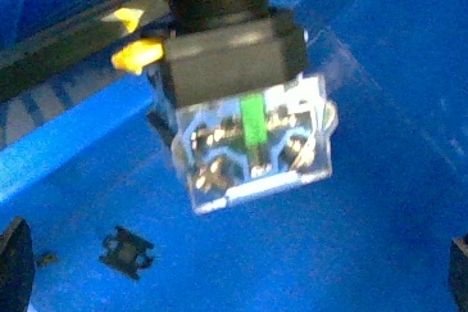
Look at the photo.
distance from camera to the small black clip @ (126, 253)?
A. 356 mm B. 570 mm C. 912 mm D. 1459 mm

A. 356 mm

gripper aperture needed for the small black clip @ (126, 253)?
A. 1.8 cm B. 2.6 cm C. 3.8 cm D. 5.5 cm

C. 3.8 cm

